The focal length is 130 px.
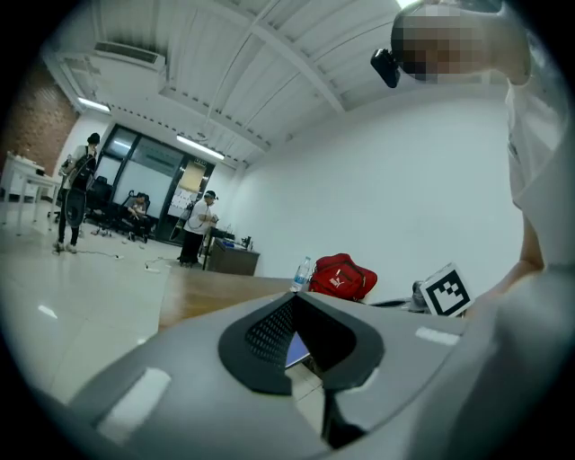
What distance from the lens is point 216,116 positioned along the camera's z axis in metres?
1.844

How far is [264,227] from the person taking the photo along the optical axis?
1842 millimetres

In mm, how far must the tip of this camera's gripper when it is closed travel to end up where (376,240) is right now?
906

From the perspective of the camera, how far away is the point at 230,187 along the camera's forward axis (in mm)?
3374

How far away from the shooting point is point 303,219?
1.359 meters

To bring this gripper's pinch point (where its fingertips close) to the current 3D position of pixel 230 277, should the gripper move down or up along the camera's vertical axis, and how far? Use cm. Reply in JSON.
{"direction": "down", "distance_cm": 20.3}

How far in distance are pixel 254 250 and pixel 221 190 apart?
8.276 feet

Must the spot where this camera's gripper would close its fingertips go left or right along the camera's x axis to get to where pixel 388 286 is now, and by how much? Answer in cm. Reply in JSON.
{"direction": "right", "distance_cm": 58.8}

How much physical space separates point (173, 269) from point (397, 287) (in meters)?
1.167

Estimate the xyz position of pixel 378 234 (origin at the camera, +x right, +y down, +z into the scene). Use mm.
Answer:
(590, 42, 814)

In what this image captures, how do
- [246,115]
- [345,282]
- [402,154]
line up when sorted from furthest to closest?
[246,115] > [402,154] > [345,282]

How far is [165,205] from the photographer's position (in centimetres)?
275.1

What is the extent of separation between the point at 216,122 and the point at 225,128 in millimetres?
203

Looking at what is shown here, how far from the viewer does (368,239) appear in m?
0.858

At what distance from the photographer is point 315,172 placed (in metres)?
1.408

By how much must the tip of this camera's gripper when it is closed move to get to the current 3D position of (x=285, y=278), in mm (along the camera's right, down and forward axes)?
(-44, 305, 819)

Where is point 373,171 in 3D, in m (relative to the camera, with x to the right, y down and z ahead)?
(0.662, -0.460, 0.939)

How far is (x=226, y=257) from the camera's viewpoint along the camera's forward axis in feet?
4.925

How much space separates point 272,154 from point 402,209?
7.829 ft

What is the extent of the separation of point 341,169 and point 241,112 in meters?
2.067

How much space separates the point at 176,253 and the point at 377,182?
3615mm

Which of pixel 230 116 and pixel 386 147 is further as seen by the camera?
pixel 230 116

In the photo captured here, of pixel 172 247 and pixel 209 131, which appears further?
pixel 172 247

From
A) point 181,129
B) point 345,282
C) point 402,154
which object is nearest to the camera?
point 345,282

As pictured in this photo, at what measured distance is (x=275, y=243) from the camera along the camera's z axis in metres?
1.579

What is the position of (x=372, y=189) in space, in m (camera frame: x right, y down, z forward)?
(0.621, -0.300, 0.916)

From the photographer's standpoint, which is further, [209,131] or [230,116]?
[209,131]
